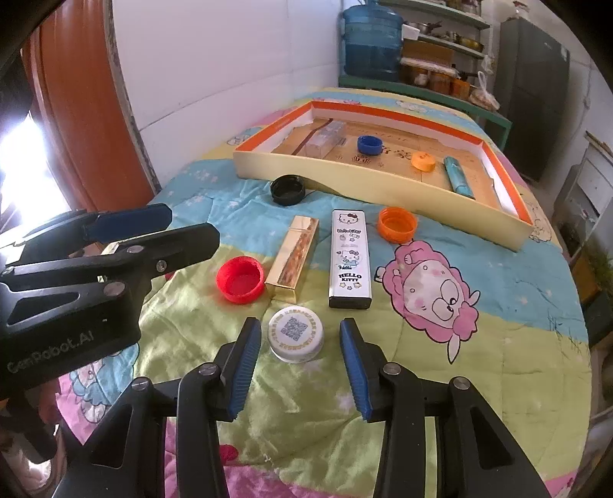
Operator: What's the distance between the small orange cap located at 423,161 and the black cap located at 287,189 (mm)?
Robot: ~157 mm
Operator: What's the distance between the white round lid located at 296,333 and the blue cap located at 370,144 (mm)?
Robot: ~243 mm
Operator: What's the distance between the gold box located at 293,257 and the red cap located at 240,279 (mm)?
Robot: ~39 mm
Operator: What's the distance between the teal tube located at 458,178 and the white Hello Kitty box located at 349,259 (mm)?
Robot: ~174 mm
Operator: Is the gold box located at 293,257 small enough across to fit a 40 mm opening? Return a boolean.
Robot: true
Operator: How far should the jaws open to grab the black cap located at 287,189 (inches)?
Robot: ~1.2 in
